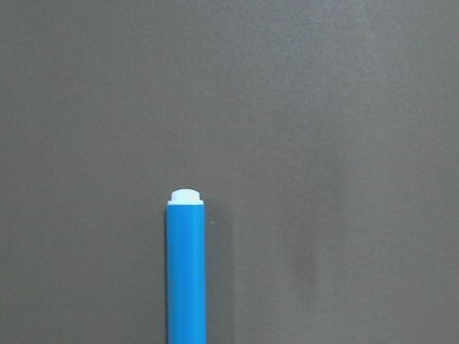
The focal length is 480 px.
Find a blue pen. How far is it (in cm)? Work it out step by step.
Pixel: (185, 209)
Opposite edges: (168, 308), (205, 307)
Size in the image = sqrt((205 - 168)^2 + (308 - 307)^2) = 37 px
Real size: about 1.4 cm
Distance = focal length * real size / size in the image = 480 * 1.4 / 37 = 18.2 cm
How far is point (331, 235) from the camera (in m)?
0.199
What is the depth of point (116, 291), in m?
0.195
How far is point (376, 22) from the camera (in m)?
0.205
